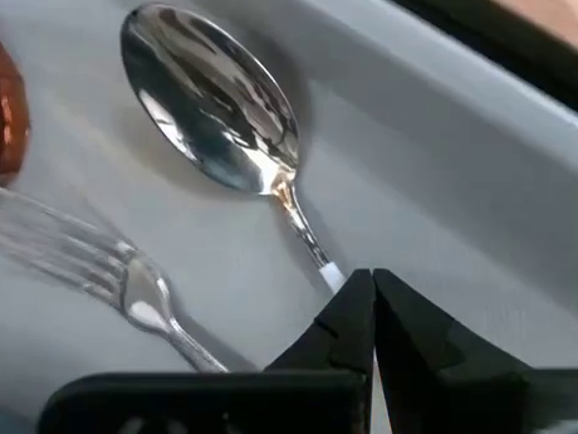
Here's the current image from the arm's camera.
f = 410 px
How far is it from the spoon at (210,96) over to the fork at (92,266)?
Approx. 76 mm.
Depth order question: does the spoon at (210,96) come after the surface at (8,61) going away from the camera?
No.
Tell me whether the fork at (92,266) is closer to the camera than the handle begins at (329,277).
No.
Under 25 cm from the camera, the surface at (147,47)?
Yes.
